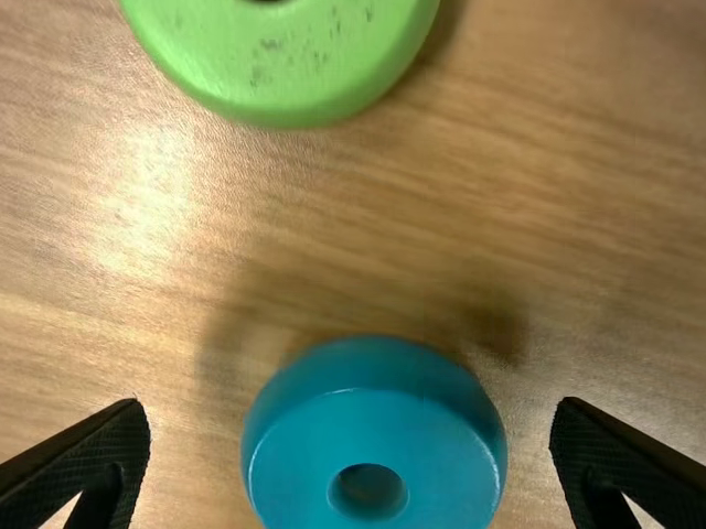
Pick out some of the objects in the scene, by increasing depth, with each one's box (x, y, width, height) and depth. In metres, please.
green wooden ring: [121, 0, 319, 127]; 0.066 m
blue wooden ring: [242, 336, 265, 193]; 0.089 m

